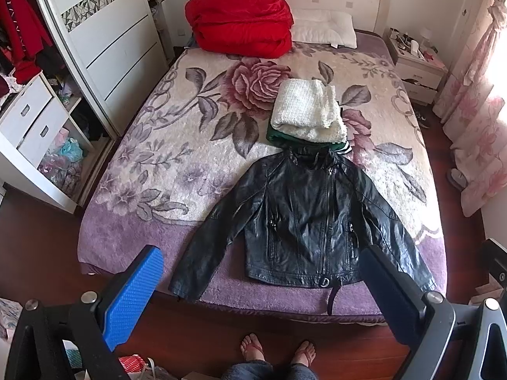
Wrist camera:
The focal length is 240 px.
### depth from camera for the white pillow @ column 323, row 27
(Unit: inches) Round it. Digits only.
31

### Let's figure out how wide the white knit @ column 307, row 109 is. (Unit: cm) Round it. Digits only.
15

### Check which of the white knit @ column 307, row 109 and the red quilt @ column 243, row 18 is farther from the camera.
red quilt

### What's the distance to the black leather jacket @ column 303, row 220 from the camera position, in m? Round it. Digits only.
0.45

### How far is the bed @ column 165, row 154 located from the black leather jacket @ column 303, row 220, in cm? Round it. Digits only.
35

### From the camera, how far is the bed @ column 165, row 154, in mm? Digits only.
547

